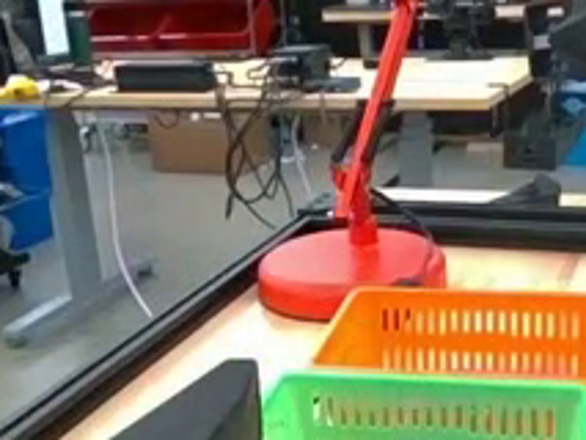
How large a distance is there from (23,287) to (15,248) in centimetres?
22.4

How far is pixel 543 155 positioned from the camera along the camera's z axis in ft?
6.873

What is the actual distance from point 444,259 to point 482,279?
3.5 centimetres

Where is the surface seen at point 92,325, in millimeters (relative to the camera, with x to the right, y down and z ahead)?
(-648, 348, 2962)

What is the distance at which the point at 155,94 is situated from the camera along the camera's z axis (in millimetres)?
2294

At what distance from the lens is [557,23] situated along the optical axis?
55.9 centimetres

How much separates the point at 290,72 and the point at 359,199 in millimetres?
1574

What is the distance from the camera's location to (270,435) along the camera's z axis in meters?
0.422

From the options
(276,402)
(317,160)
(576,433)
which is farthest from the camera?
(317,160)

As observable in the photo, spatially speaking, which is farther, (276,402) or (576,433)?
(276,402)

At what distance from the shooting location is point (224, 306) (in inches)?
27.04

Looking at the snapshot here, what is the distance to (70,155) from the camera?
2981mm

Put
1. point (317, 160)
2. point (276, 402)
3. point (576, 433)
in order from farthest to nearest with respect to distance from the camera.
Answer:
point (317, 160) > point (276, 402) > point (576, 433)

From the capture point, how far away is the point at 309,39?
5.089 metres

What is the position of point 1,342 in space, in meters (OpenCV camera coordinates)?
(-0.917, 0.391, 2.894)

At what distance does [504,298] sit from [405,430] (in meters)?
0.124

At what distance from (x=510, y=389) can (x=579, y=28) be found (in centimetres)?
25.8

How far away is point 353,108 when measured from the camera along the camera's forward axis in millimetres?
2075

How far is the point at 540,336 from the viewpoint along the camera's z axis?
0.499 meters

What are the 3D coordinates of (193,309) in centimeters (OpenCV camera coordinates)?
(-7.1, 6.6, 65.7)

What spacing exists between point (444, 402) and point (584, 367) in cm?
11.8
